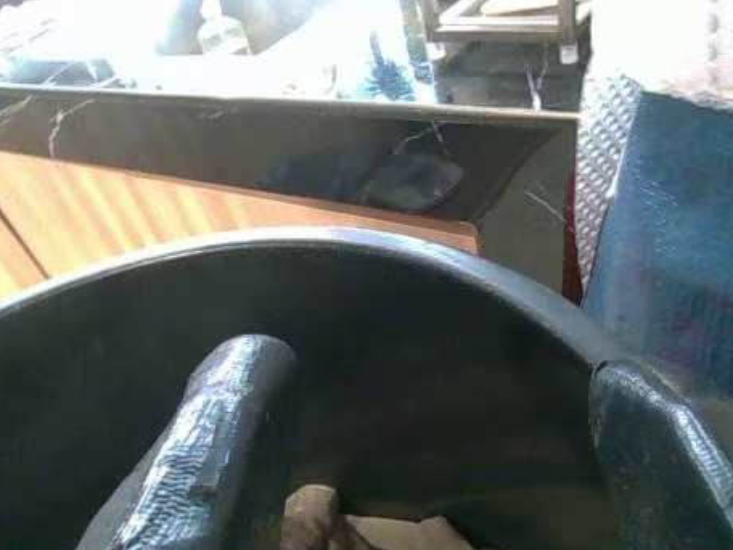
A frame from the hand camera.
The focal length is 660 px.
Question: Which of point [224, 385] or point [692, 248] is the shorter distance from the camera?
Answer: Point [224, 385], by the look of it.

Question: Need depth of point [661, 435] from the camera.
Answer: Point [661, 435] sits about 7.4 cm away.

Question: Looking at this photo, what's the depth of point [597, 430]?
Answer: Approximately 9.7 cm.

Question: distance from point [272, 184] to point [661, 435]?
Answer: Just about 57.1 cm.

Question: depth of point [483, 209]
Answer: Around 46.8 cm.

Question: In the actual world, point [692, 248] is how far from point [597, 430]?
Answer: Best guess: 21.1 cm.

